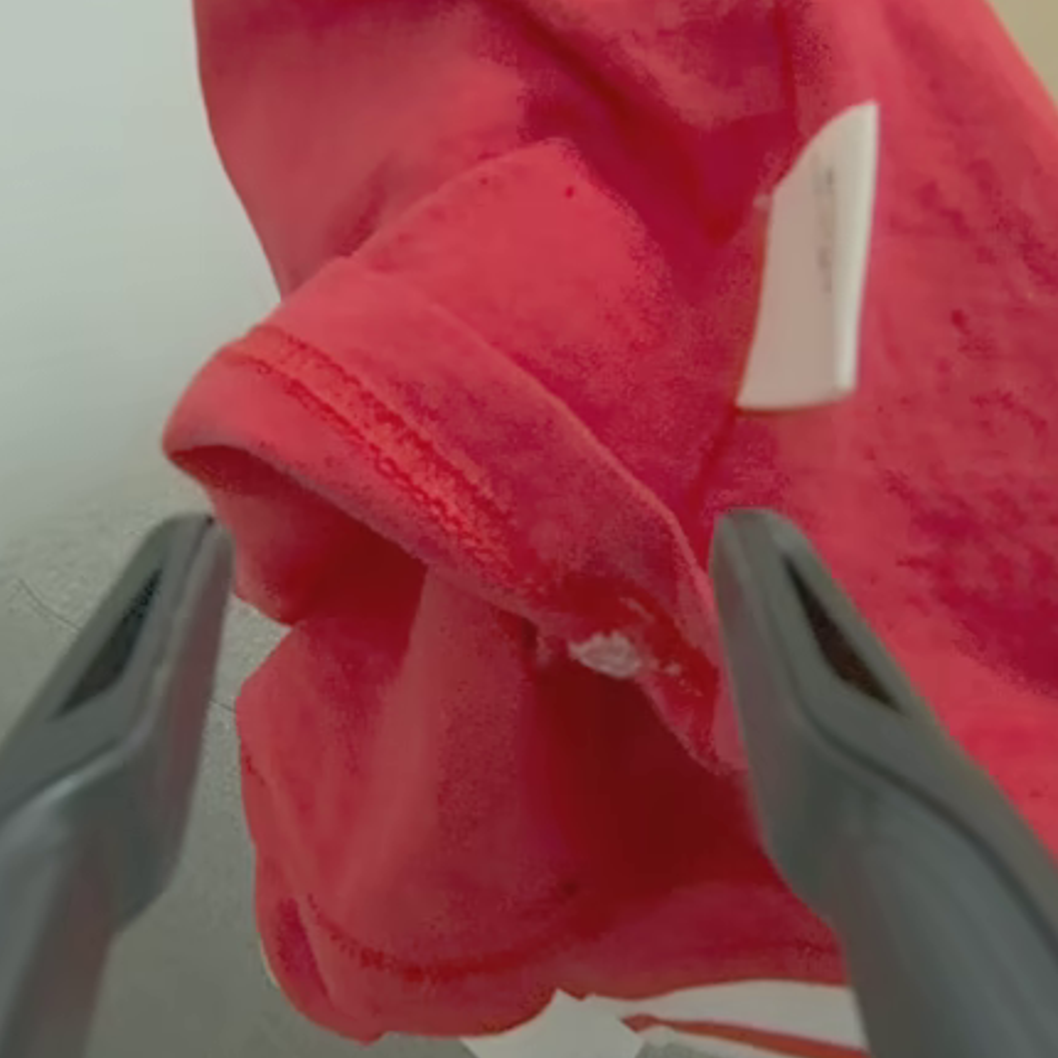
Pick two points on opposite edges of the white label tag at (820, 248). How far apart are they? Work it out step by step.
True size ≈ 3.5 cm
Edges: (793, 407), (844, 111)
Size in the image = √((844 - 793)² + (407 - 111)²) = 300 px
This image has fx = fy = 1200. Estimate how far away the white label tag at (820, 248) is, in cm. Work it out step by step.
Distance from the camera = focal length · true size / size in the image = 1200 · 3.5 / 300 = 14.0 cm
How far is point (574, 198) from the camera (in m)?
0.142
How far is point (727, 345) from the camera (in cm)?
14.2
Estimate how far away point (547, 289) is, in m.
0.138
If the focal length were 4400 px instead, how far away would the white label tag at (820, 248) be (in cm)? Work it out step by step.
Distance from the camera = focal length · true size / size in the image = 4400 · 3.5 / 300 = 51.3 cm
